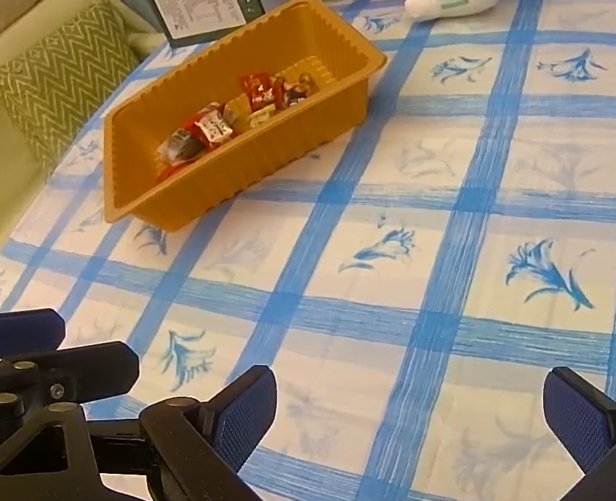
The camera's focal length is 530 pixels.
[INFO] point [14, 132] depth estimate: 134 centimeters
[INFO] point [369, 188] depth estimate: 43 centimeters
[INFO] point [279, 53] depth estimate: 58 centimeters
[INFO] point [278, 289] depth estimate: 40 centimeters
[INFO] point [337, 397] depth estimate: 32 centimeters
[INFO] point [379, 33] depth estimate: 58 centimeters
